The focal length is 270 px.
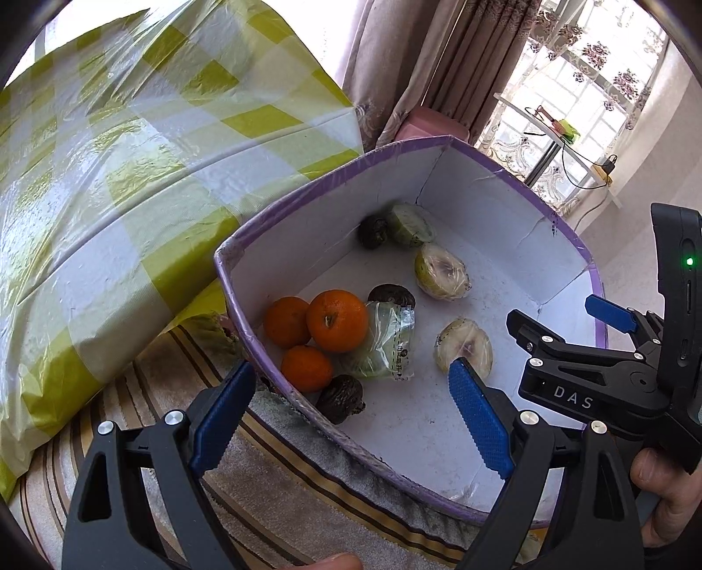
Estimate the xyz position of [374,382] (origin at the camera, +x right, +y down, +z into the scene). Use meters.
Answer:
(0.018, 0.076, 0.215)

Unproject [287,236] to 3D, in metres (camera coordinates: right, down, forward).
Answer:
(-0.041, -0.034, 0.163)

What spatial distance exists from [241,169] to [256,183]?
0.067 feet

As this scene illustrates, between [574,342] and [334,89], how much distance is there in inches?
14.02

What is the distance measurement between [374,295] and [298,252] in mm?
83

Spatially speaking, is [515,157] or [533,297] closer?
[533,297]

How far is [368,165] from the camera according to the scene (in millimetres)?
196

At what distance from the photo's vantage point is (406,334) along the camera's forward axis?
0.624 feet

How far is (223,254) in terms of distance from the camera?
114 mm

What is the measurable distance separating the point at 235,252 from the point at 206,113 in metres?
0.185

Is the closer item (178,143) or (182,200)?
(182,200)

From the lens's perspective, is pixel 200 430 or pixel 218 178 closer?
pixel 200 430

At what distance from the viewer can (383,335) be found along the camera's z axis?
0.631 ft

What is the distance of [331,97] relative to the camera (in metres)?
0.220

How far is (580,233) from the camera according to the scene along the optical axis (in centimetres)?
93.3

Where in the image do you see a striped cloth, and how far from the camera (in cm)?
(272, 478), 9.1 cm

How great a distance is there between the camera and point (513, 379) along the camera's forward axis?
0.247 m

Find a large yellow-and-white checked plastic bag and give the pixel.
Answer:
(131, 175)

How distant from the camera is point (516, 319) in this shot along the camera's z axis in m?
0.152
